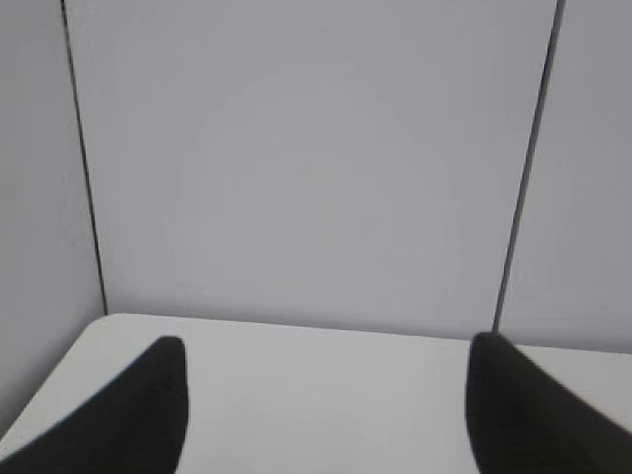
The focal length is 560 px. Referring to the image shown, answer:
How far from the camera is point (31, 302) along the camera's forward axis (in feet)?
1.65

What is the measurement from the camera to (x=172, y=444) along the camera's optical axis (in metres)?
0.11

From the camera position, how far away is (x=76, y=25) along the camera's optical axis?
461 millimetres

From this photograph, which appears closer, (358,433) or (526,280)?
(358,433)

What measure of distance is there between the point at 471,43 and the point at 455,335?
280 mm

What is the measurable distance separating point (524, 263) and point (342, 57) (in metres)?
0.25

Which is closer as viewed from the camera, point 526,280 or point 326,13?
point 326,13

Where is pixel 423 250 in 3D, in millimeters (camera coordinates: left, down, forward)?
(-99, 13, 521)

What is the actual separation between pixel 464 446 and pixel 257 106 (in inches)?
12.13

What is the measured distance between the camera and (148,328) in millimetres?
525

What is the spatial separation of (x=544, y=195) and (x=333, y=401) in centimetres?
24.8

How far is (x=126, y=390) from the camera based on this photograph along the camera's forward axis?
0.313 feet

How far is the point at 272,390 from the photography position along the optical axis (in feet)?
1.48

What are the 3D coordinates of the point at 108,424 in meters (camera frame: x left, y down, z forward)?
(0.031, 0.028, 0.086)

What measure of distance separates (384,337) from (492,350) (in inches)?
16.43

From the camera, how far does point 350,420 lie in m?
0.43

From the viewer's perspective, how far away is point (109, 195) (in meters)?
0.53

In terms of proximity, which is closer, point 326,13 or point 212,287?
point 326,13

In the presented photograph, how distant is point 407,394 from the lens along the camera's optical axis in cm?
45.2

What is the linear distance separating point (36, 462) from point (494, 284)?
504 mm

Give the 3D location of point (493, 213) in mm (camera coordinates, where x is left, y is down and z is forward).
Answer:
(-157, -21, 499)
